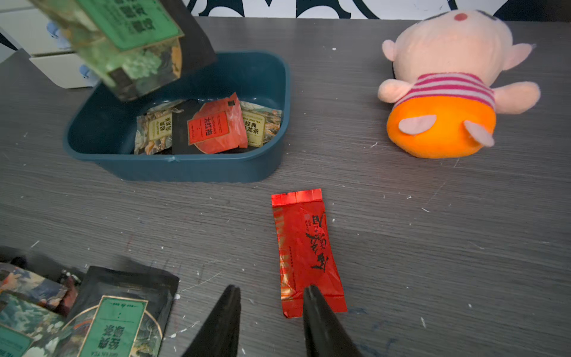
Input: In the gripper frame, how far must I translate up or down so I'm aligned with the storage box at 191,170?
Output: Approximately 0.5 centimetres up.
Input: if the hand moves 30 centimetres straight ahead, does it still fall short of the storage box at 191,170
Output: no
Input: Is the storage box at 191,170 leftward or rightward of the gripper?
Output: Left, I think.
